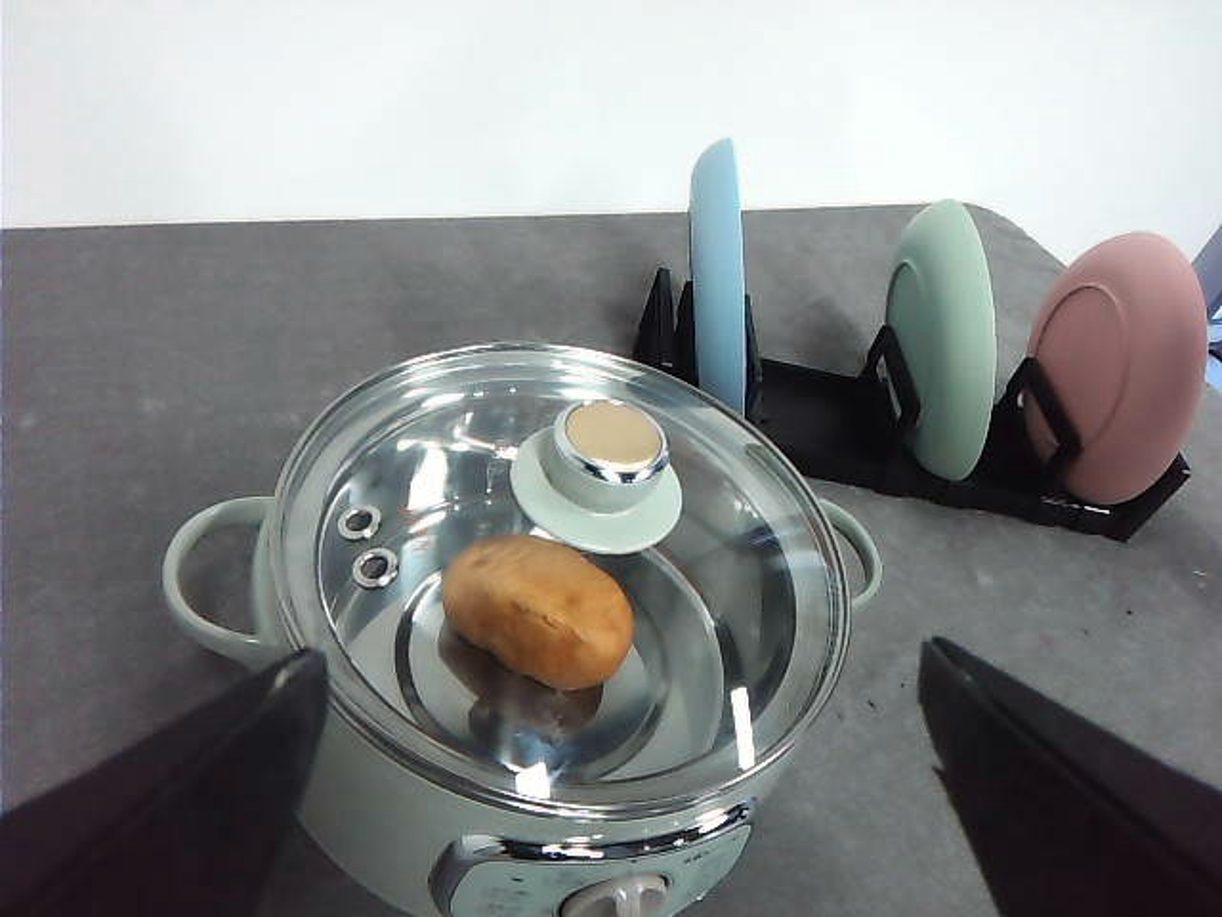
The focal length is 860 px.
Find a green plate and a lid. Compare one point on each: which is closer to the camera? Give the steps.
Green plate: at (940, 297), depth: about 56.4 cm
Lid: at (405, 476), depth: about 40.1 cm
Depths: 40.1 < 56.4
Closer: lid
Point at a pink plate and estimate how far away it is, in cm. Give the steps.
Position in the image: (1117, 335)
Opposite edges: (1094, 249), (1157, 475)
Size in the image = sqrt((1157 - 1094)^2 + (475 - 249)^2) = 235 px
Physical size: about 16.7 cm
Distance from the camera = focal length * physical size / size in the image = 860 * 16.7 / 235 = 61.1 cm
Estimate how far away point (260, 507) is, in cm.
35.9
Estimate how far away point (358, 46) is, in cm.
65.8
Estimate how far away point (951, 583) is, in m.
0.611
